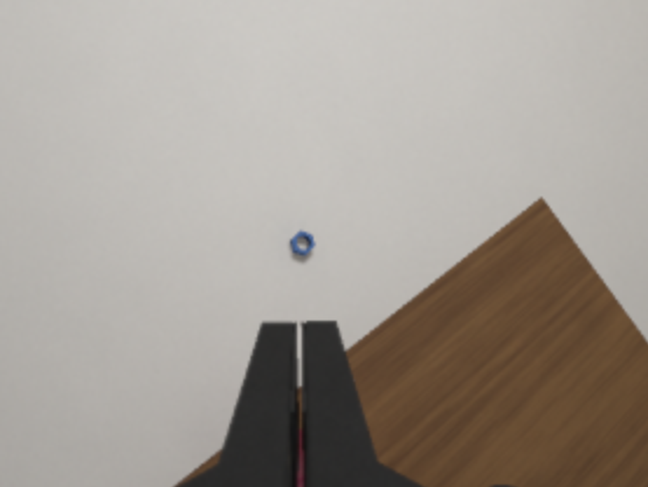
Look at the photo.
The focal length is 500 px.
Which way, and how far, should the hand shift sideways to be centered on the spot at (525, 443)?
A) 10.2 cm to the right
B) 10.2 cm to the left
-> A) 10.2 cm to the right
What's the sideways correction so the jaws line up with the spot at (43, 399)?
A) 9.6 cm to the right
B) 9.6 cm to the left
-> B) 9.6 cm to the left
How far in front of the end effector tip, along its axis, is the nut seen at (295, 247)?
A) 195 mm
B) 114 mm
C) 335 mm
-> B) 114 mm
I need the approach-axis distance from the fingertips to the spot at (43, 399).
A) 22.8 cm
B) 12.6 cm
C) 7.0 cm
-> C) 7.0 cm
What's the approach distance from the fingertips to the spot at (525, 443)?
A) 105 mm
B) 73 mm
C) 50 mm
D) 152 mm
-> A) 105 mm
